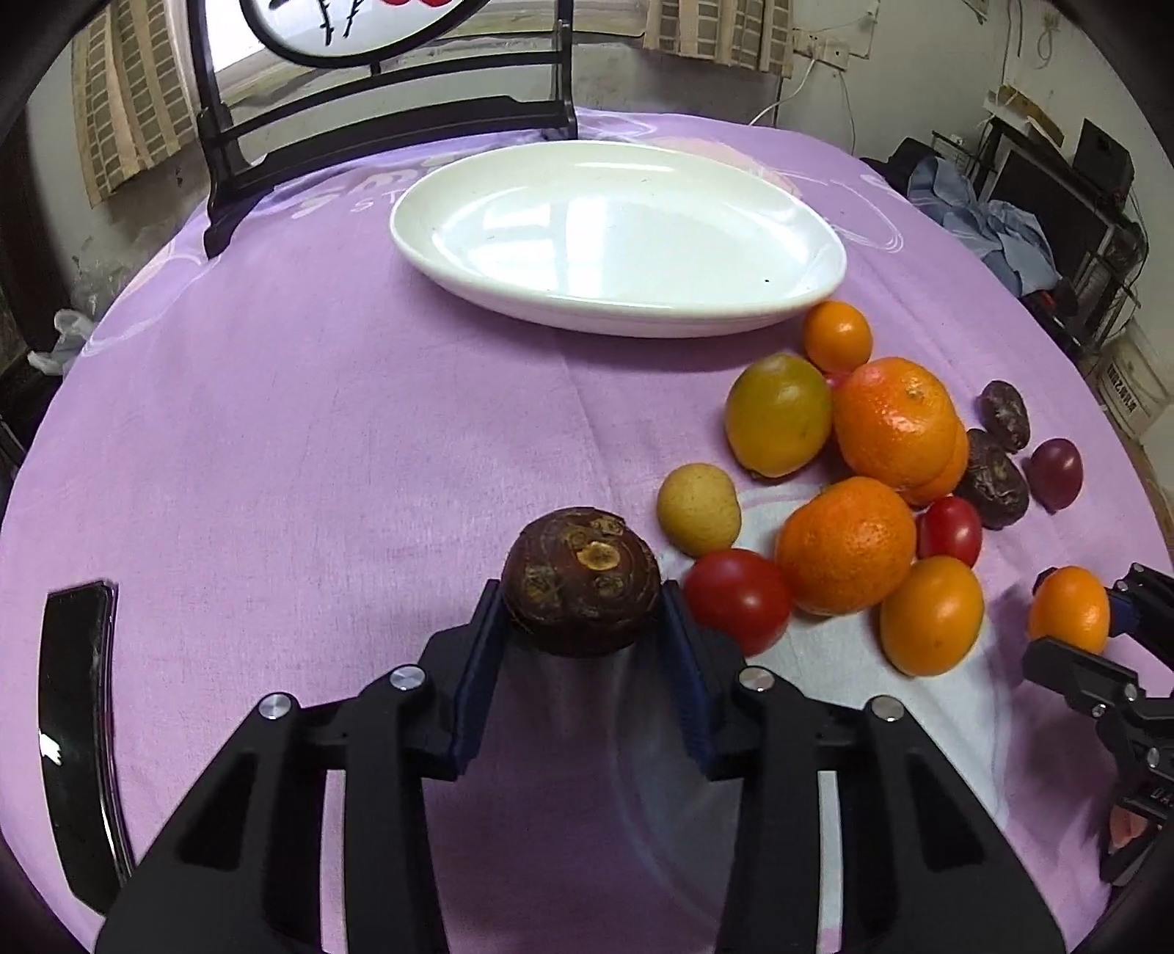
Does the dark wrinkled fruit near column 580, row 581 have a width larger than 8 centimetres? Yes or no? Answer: no
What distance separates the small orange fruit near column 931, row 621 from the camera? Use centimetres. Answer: 9.6 centimetres
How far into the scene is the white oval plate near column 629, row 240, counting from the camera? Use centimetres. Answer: 23.2 centimetres
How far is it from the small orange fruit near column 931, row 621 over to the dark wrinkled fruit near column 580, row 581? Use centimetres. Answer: 10.2 centimetres
